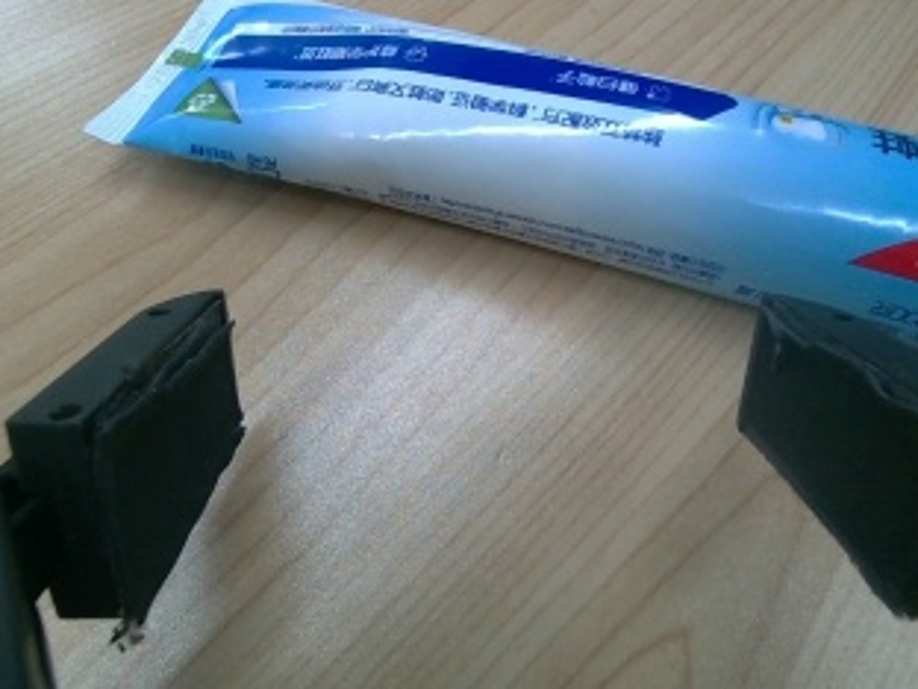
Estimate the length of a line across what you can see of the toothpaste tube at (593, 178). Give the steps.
True size ~ 3.5 cm
Opposite edges: (576, 255), (618, 71)
Size in pixels = sqrt((618 - 576)**2 + (255 - 71)**2) = 189 px
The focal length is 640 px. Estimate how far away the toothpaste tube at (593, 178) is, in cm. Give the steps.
Depth = focal length * true size / size in pixels = 640 * 3.5 / 189 = 11.9 cm
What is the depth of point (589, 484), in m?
0.12
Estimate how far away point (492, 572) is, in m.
0.11
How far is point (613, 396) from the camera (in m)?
0.13
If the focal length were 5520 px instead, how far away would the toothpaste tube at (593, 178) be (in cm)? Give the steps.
Depth = focal length * true size / size in pixels = 5520 * 3.5 / 189 = 102.2 cm
